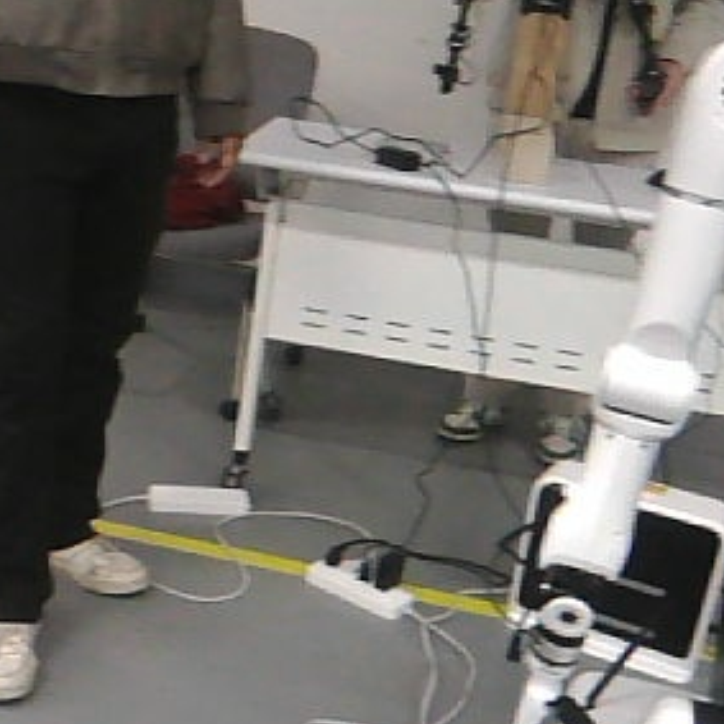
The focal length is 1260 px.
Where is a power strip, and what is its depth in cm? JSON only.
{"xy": [336, 579], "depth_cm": 248.8}
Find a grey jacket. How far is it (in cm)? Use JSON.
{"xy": [75, 37], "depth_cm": 183.5}
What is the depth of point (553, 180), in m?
2.607
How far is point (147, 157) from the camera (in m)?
2.042
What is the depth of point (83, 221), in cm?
205.4
